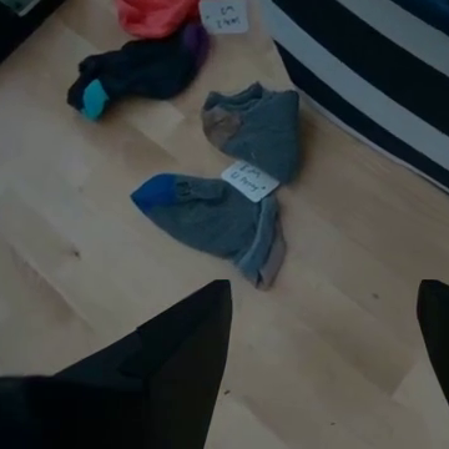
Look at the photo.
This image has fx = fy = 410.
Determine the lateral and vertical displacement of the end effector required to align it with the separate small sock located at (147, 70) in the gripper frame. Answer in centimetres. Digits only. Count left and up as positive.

[+15.5, +6.0]

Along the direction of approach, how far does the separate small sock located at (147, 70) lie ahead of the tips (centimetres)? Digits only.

35.7

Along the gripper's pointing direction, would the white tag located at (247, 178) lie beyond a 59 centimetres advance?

no

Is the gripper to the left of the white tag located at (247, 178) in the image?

no

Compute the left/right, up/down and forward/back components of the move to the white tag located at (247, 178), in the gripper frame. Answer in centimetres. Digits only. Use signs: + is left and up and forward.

[+4.7, -3.8, +28.2]

